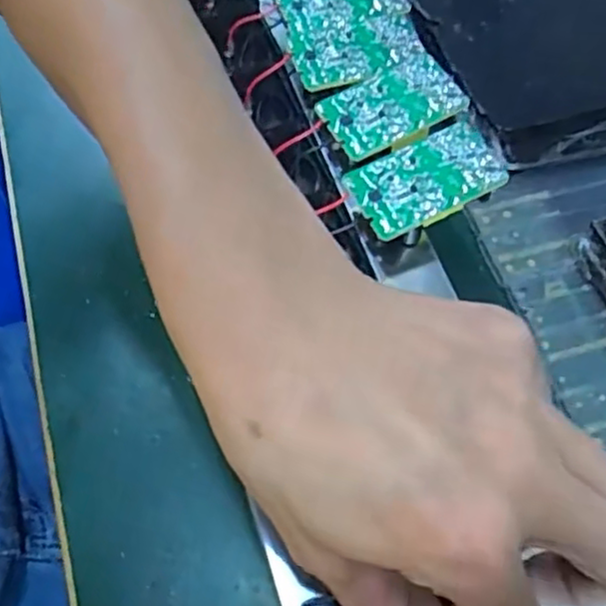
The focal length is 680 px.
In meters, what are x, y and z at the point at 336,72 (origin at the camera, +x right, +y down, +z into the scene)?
(0.016, -0.110, 0.323)

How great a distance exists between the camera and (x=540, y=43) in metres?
0.423

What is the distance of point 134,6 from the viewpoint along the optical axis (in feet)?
0.828

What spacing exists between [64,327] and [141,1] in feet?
0.617

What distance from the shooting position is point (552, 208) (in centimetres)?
38.8

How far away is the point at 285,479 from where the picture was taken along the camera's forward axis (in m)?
0.184

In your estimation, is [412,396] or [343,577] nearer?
[412,396]

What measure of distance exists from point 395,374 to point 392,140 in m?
0.154

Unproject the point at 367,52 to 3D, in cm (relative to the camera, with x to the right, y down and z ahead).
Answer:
(3.2, -12.2, 32.8)

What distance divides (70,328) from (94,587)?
0.451 ft

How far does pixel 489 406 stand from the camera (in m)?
0.181

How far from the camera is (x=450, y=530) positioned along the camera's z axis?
16.6cm

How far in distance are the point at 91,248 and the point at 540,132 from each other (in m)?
0.274

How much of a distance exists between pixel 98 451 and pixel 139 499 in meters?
0.033

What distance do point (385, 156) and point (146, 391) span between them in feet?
0.551

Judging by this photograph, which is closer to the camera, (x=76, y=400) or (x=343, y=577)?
(x=343, y=577)

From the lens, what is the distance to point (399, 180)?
29.3 centimetres

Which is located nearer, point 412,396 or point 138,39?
point 412,396

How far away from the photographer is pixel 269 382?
185 millimetres

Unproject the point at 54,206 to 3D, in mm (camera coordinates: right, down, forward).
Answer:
(-154, -60, 419)

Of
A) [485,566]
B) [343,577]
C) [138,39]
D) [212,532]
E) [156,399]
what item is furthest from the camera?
[156,399]

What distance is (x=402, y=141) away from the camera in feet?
0.992

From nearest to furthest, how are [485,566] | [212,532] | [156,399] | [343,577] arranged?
[485,566] < [343,577] < [212,532] < [156,399]
